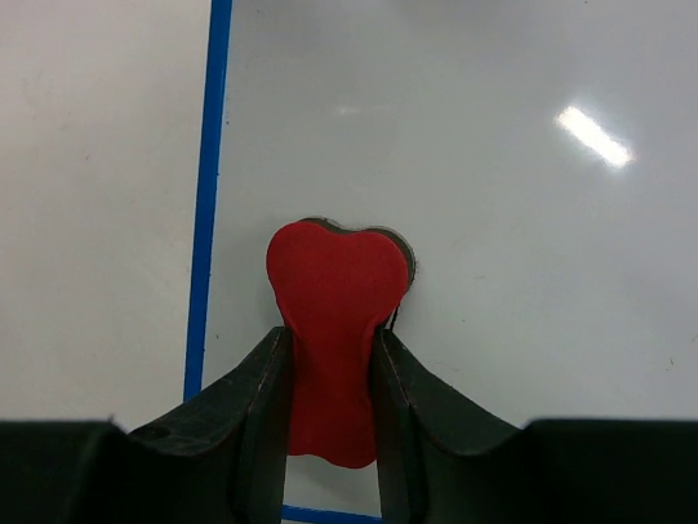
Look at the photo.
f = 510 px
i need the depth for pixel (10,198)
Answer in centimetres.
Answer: 24.3
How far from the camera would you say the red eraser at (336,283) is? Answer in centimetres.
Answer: 13.2
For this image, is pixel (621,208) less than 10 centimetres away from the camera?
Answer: nope
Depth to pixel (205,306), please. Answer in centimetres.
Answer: 16.4
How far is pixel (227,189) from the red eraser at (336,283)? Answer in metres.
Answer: 0.050
